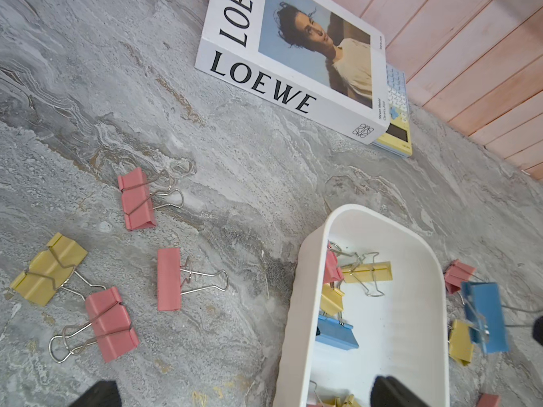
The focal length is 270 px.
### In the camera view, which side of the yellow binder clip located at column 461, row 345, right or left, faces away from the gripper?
right

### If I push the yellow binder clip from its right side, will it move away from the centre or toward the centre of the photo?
toward the centre

